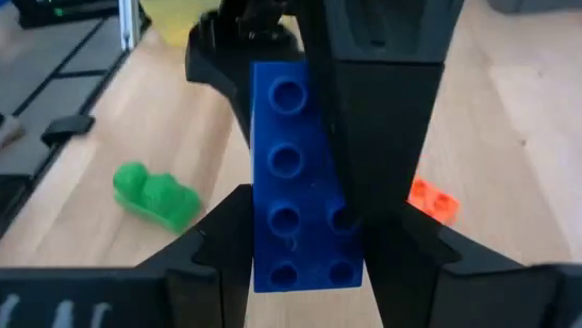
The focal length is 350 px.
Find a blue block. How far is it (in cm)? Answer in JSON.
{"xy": [306, 242], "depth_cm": 9.0}
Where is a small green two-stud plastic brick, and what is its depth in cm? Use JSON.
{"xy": [151, 195], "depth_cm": 24.1}
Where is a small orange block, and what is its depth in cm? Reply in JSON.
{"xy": [428, 199], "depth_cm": 21.1}
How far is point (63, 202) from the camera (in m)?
0.302
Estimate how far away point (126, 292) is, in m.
0.036
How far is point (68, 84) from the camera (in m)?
0.445
